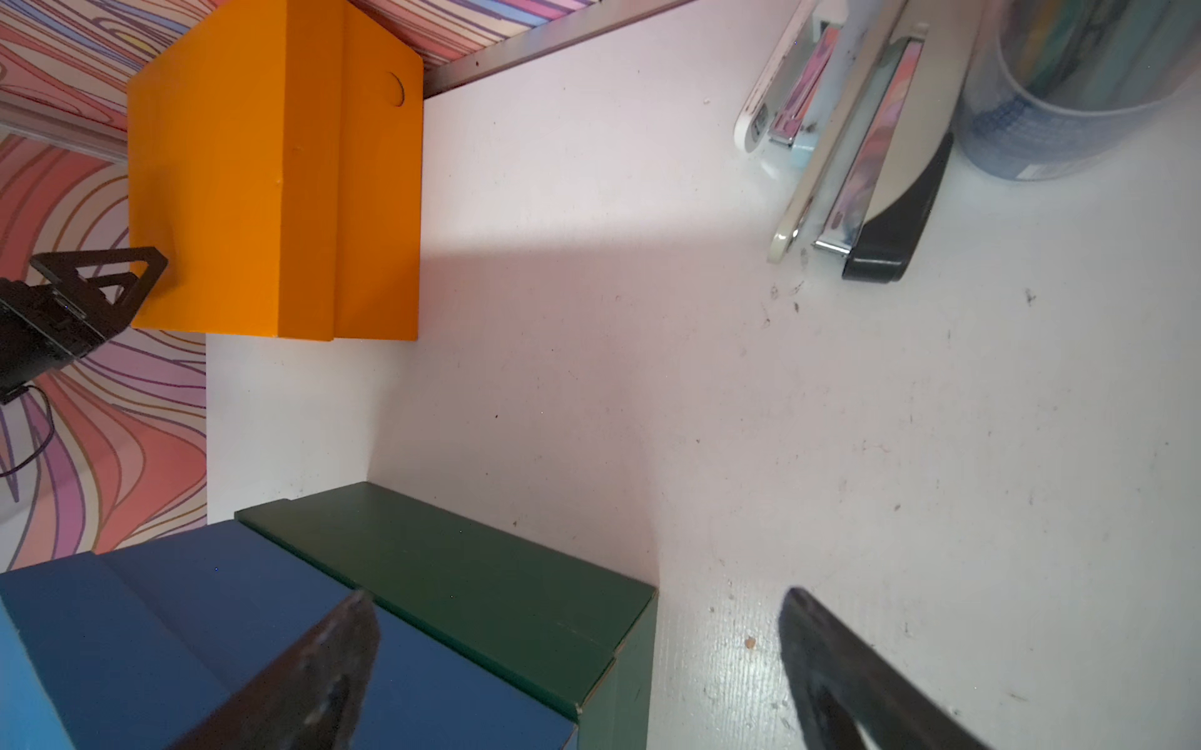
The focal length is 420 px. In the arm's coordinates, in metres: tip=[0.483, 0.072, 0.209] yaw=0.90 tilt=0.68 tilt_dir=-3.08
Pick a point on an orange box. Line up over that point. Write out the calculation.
Orange box: pixel (277, 105)
Where the gripper would land: (733, 468)
Offset right in the image ≈ -0.294 m
Offset up in the image ≈ 0.237 m
Image right, in the arm's axes = (cos(yaw), sin(yaw)) = (cos(0.90), sin(0.90)) = (0.622, 0.783)
Image up, in the arm's axes = (-sin(yaw), cos(yaw)) = (-0.783, 0.622)
Move = offset right × image right + offset up × image up = -0.294 × (0.622, 0.783) + 0.237 × (-0.783, 0.622) = (-0.368, -0.083) m
Target = tip + move = (0.483, 0.072) + (-0.368, -0.083) = (0.115, -0.011) m
Length of the move = √((-0.368)² + (-0.083)²) = 0.377 m
Already lined up (within 0.02 m)? 0.377 ≥ 0.02, so no
